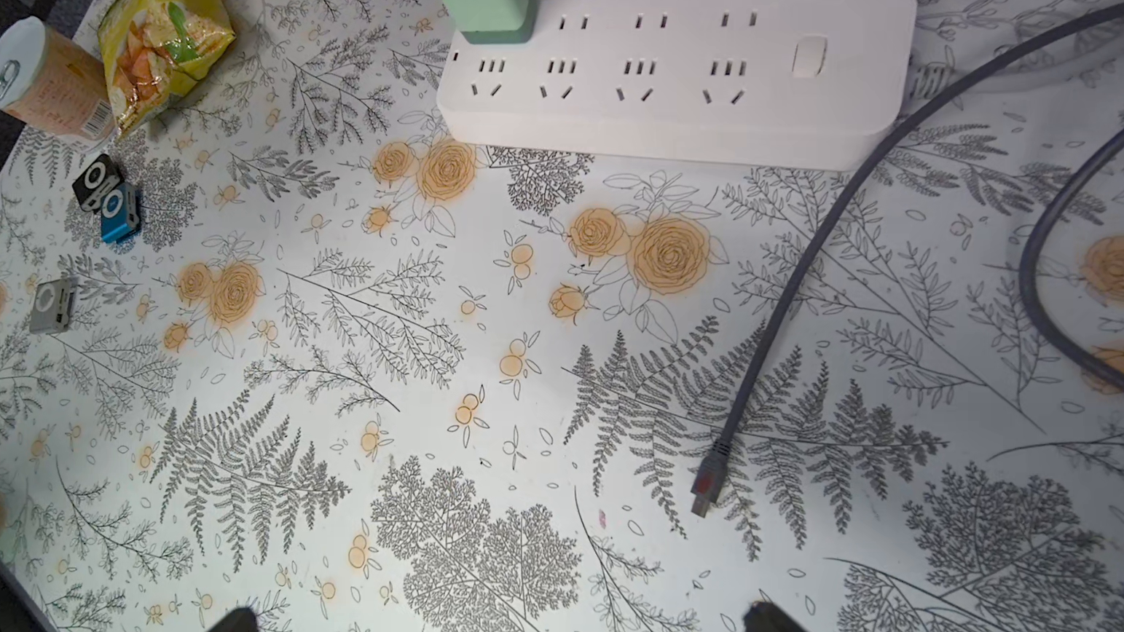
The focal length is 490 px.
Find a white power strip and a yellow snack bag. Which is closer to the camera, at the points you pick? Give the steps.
White power strip: at (760, 76), depth ≈ 22.9 cm
Yellow snack bag: at (167, 30), depth ≈ 37.0 cm
Depths: 22.9 < 37.0
Closer to the camera: white power strip
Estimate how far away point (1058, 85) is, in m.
0.216
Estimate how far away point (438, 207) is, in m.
0.307
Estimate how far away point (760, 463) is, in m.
0.223
